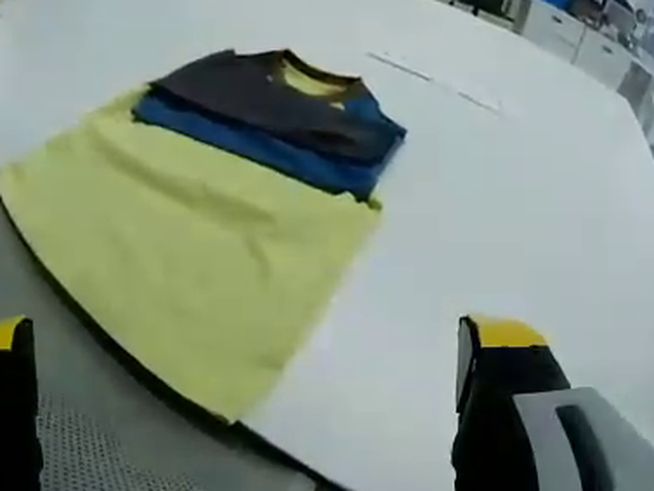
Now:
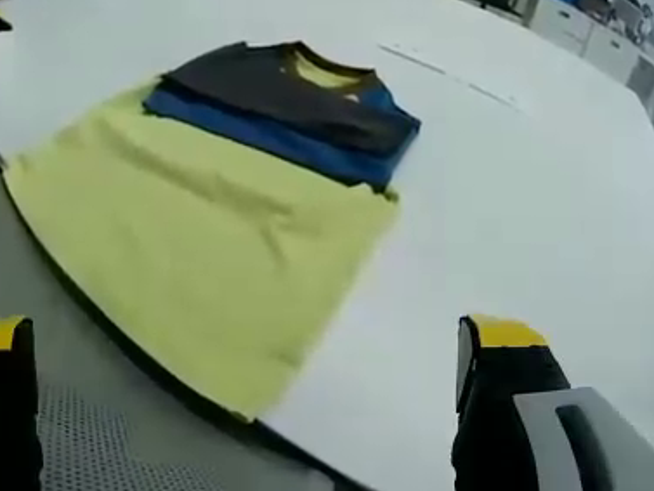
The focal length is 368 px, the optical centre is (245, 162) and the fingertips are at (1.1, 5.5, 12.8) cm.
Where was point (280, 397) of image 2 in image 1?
[262, 400]
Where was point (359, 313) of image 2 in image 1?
[342, 319]
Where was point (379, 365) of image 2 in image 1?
[360, 369]
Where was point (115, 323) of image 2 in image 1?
[104, 327]
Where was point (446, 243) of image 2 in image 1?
[430, 250]
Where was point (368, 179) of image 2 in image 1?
[352, 188]
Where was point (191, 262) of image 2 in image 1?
[178, 269]
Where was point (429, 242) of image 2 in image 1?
[412, 249]
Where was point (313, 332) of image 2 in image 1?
[295, 337]
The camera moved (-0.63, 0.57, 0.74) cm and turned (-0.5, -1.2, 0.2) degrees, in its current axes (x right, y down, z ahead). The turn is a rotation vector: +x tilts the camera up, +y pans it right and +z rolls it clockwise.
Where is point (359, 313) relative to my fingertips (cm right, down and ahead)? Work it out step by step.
In image 1: (342, 319)
Lens distortion: too large to triangulate
Estimated depth ~ 25.7 cm
Right of the camera ~ 8.8 cm
Down from the camera ~ 11.7 cm
From the fingertips = (right, down, depth) - fingertips = (8.8, 11.7, 25.7) - (1.1, 5.5, 12.8) = (7.7, 6.2, 12.9) cm
Between the fingers? no
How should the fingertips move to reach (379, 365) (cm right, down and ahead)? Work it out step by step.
In image 1: (360, 369)
Lens distortion: too large to triangulate
Estimated depth ~ 22.4 cm
Right of the camera ~ 9.7 cm
Down from the camera ~ 14.7 cm
From the fingertips = (right, down, depth) - fingertips = (9.7, 14.7, 22.4) - (1.1, 5.5, 12.8) = (8.6, 9.2, 9.6) cm
Between the fingers? no
